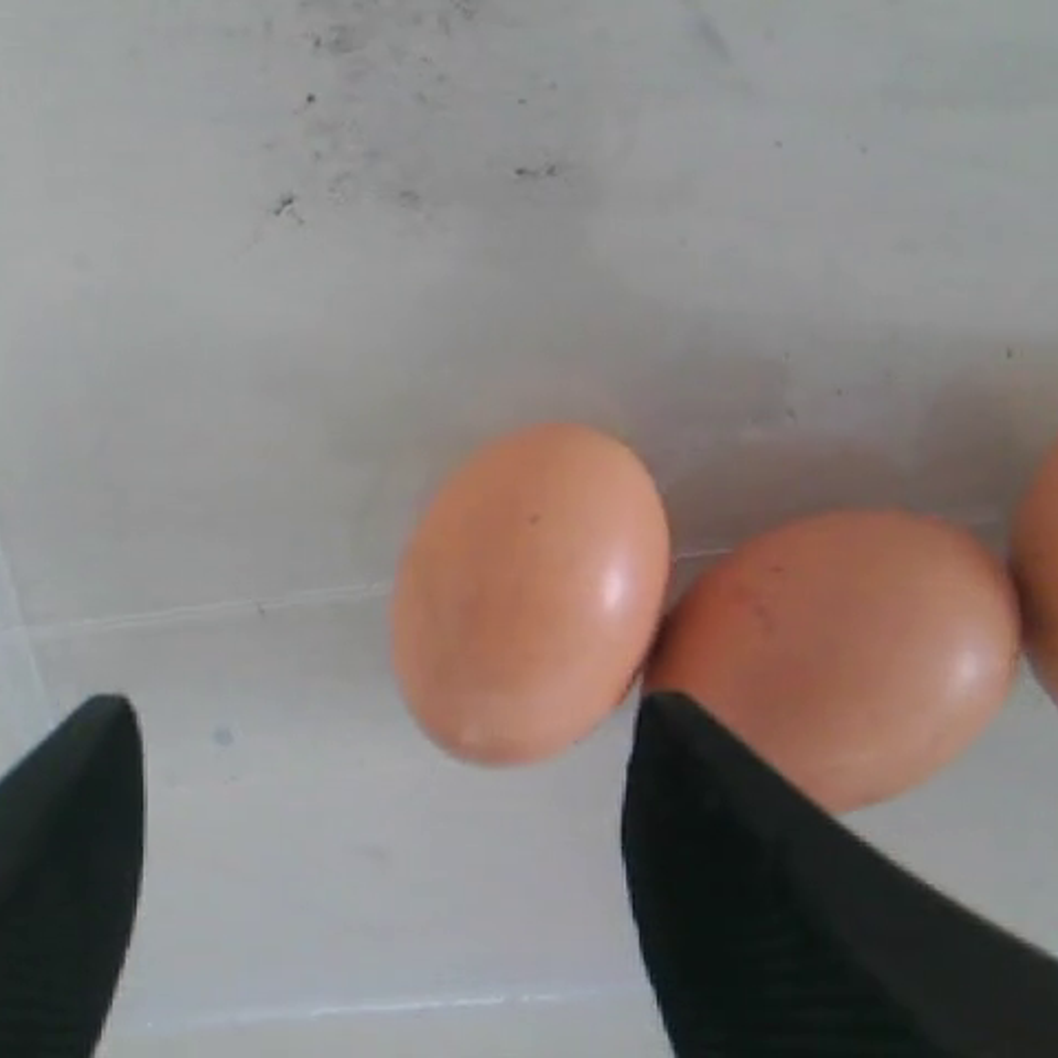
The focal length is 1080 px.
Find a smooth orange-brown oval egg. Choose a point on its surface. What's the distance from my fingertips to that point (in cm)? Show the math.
Where the fingertips would meet: at (386, 772), depth ≈ 12.0 cm
Smooth orange-brown oval egg: at (534, 571), depth ≈ 16.1 cm
Ahead = object depth − fingertip depth = 16.1 − 12.0 = 4.1 cm
Right of the fingertips ≈ 2.2 cm
Down from the fingertips ≈ -1.9 cm
Total distance = √(ahead² + right² + down²) = √(4.1² + 2.2² + (-1.9)²) = 5.0 cm
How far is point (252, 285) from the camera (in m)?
0.198
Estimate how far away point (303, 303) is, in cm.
19.8
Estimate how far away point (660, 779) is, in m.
0.105
